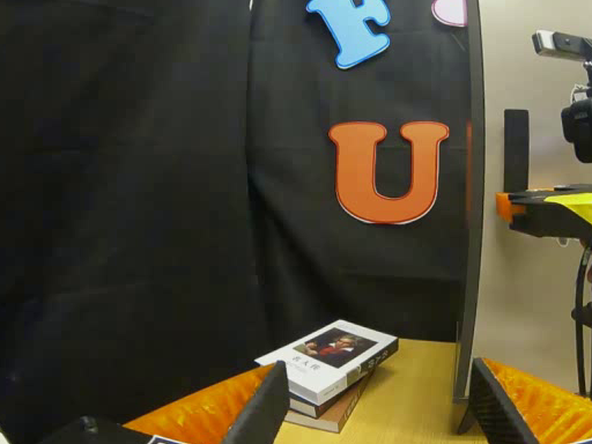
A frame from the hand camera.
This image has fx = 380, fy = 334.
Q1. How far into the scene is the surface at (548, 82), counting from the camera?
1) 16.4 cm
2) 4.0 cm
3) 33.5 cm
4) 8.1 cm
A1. 3) 33.5 cm

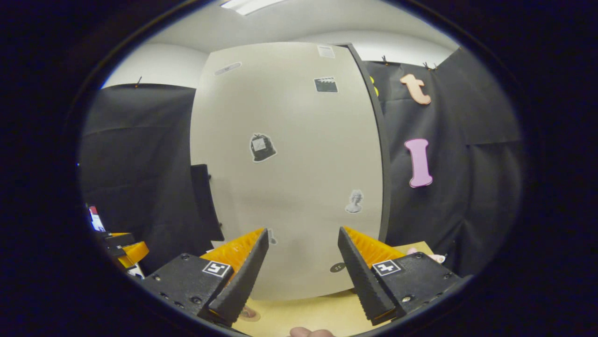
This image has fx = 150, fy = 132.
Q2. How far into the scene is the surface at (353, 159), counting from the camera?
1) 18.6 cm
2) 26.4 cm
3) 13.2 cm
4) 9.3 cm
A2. 2) 26.4 cm

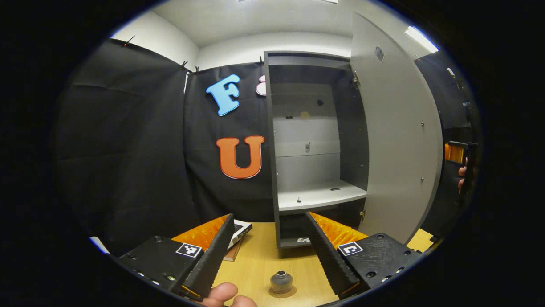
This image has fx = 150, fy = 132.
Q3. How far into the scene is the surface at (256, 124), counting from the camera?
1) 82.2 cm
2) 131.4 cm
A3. 1) 82.2 cm

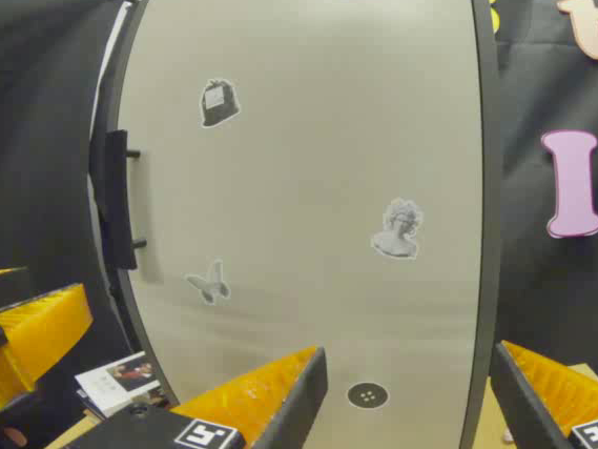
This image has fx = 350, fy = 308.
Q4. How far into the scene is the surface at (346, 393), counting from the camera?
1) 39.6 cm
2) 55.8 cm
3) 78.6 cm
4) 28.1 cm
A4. 4) 28.1 cm

